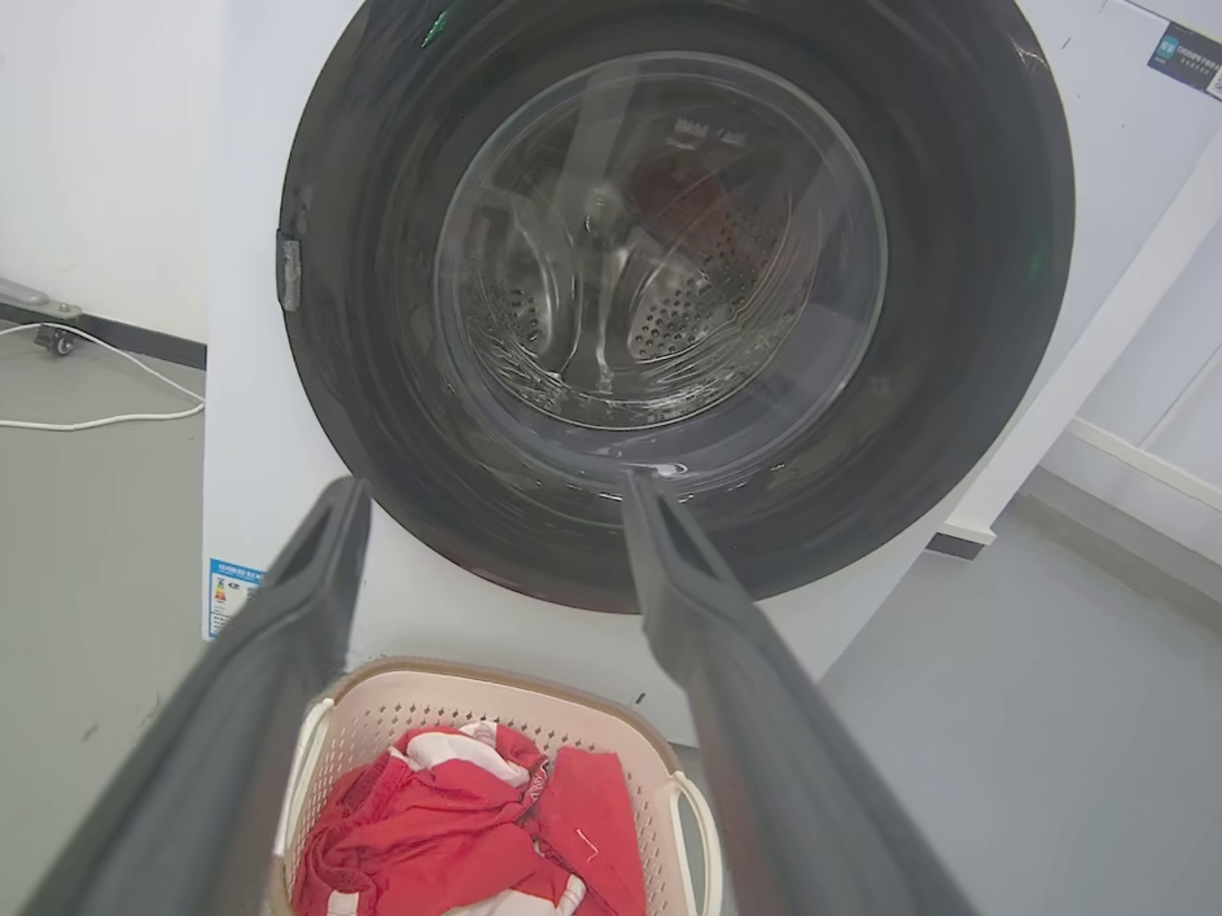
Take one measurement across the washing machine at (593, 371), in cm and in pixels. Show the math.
Physical size ≈ 58.1 cm
Endpoints: (207, 371), (1042, 371)
Apparent size = 1042 - 207 = 835 px
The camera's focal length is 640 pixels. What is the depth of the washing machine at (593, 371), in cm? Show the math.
Depth = focal length * physical size / apparent size = 640 * 58.1 / 835 = 44.5 cm
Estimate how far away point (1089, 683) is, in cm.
102.3
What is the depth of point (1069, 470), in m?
1.56
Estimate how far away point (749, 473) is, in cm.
49.2
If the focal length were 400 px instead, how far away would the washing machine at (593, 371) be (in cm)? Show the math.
Depth = focal length * physical size / apparent size = 400 * 58.1 / 835 = 27.8 cm
